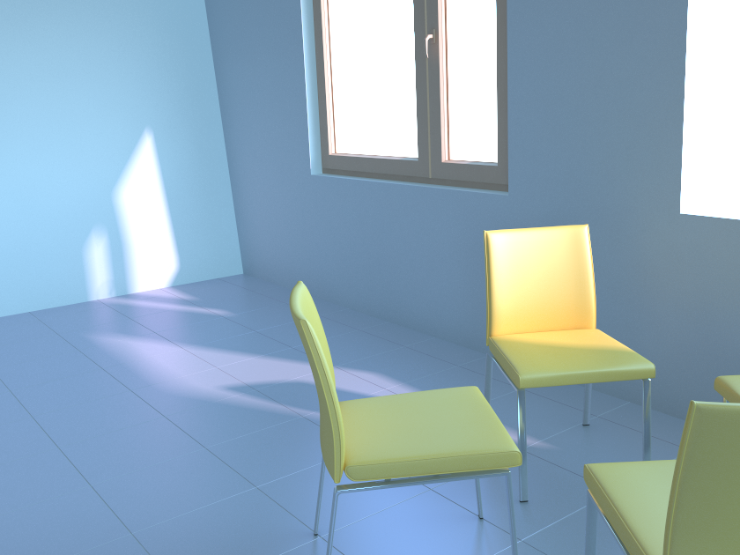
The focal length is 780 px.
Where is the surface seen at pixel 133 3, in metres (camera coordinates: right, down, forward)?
(-1.44, -1.67, 4.70)

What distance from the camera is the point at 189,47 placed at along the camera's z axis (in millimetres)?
4928

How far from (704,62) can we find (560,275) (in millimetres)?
833

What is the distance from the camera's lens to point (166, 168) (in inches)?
191

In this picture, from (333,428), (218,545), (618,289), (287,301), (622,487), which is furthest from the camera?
(287,301)

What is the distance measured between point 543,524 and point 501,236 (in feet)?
2.90

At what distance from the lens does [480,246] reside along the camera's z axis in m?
3.36

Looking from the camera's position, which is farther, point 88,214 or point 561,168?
point 88,214

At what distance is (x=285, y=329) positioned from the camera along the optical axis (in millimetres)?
3928

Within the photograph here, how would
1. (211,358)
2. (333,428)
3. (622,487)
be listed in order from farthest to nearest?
1. (211,358)
2. (333,428)
3. (622,487)

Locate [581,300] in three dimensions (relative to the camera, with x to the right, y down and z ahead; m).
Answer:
(0.68, 0.07, 2.52)

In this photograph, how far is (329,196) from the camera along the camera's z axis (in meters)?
4.21

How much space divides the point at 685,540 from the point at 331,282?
10.6 feet

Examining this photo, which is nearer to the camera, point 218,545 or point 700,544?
point 700,544

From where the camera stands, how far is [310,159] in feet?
14.1

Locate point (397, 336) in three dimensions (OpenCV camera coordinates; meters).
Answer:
(0.13, 0.28, 3.75)

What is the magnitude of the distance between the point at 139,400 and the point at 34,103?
2203 mm

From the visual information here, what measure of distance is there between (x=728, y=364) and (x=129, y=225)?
3.47 meters

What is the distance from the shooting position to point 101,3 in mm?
4591

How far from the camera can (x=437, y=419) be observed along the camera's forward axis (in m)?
1.89

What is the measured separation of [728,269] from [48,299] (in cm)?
364

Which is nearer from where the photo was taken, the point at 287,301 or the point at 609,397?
the point at 609,397

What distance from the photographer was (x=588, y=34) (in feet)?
8.97
